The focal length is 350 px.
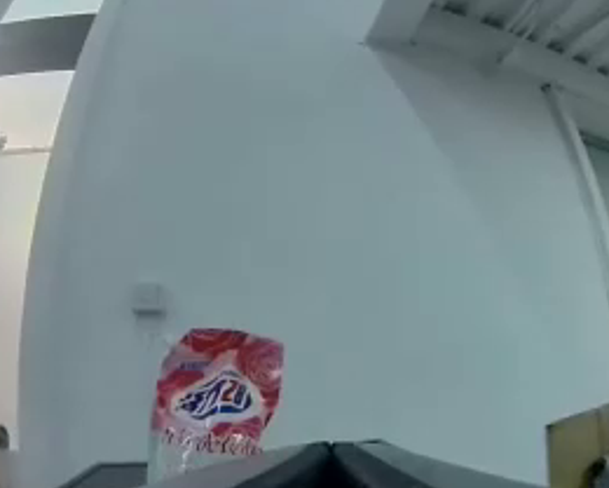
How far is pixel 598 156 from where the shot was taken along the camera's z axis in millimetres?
2134

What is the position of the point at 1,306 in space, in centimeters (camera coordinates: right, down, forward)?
(-128.8, 23.8, 124.2)

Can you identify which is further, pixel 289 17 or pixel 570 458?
pixel 289 17

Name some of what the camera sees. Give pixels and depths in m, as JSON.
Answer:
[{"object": "bag", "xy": [216, 392], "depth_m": 0.539}]

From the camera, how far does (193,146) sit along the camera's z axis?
1.253 m

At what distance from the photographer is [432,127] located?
5.051 feet

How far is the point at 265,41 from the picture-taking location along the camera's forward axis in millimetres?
1505

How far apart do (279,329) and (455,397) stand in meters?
0.686

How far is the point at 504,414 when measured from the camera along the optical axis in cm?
115.5

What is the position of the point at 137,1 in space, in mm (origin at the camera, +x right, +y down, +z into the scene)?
(-801, -1162, 1456)

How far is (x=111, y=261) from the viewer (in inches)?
41.74

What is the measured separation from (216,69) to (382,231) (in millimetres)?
949

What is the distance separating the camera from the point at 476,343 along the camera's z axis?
4.029 feet

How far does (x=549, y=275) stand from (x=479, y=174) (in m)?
0.576

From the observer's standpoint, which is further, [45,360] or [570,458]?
[570,458]

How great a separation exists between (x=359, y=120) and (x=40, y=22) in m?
1.940

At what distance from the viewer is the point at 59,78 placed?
167.3 centimetres

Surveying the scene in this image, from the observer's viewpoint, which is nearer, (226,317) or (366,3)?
(226,317)
